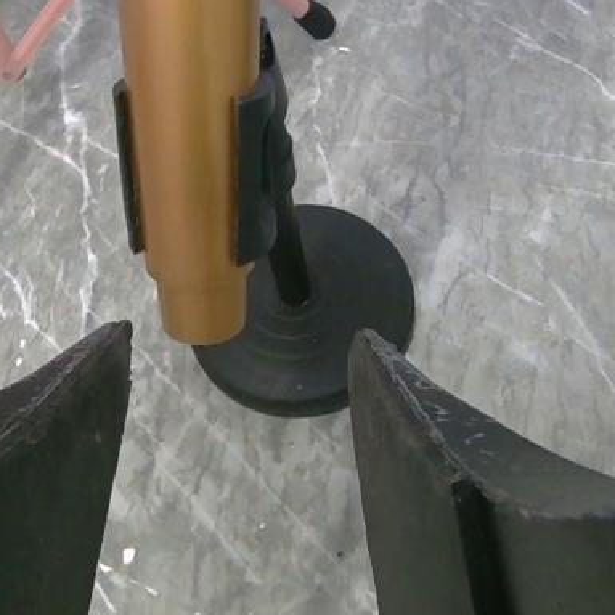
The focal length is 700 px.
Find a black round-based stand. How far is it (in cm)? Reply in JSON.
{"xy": [280, 366], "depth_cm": 32.8}
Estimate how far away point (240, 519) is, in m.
0.306
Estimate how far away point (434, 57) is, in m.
0.441
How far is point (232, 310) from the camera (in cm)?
19.7
